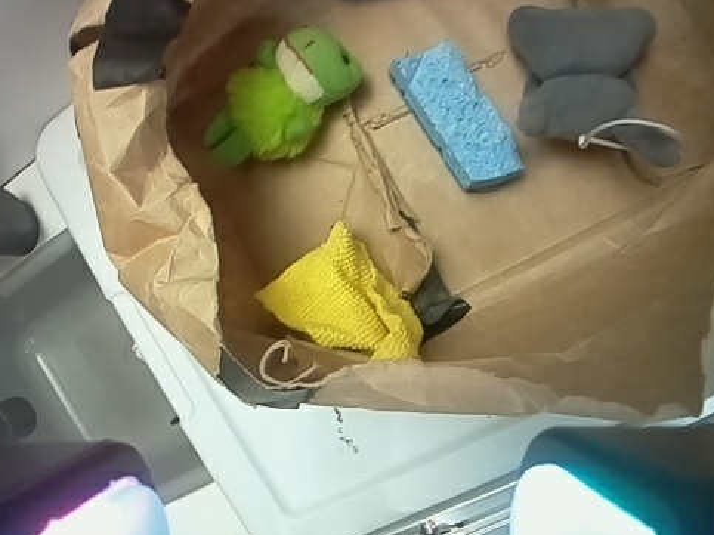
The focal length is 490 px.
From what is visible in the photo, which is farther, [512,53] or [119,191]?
[512,53]

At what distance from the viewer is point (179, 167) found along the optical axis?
0.162 m

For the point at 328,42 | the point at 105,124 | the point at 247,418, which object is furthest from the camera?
the point at 247,418

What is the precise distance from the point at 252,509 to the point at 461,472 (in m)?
0.122

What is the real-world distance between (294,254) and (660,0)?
207 millimetres

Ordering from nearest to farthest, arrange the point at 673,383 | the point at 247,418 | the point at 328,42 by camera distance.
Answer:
the point at 673,383
the point at 328,42
the point at 247,418

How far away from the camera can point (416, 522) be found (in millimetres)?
257

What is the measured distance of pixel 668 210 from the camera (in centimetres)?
22.1

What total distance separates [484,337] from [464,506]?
0.332 feet

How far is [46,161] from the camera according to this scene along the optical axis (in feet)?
0.879

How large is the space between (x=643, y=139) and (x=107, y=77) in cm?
18.5

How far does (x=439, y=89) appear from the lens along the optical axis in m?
0.216

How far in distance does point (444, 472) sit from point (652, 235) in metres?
0.152

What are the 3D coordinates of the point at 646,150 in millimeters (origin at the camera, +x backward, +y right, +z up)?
(-183, 107, 43)

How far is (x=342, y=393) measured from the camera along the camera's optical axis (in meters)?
0.135

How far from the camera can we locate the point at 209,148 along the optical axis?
0.228 metres

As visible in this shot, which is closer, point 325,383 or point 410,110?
point 325,383

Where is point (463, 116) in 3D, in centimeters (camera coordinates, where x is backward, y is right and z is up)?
(-21.5, 4.6, 6.5)

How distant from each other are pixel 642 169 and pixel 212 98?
0.208 m

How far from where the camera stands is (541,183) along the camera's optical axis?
0.232 m

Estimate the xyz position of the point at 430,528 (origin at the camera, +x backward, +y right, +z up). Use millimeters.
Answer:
(-256, 41, -141)

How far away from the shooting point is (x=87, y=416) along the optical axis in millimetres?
357

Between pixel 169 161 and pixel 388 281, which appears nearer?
pixel 169 161
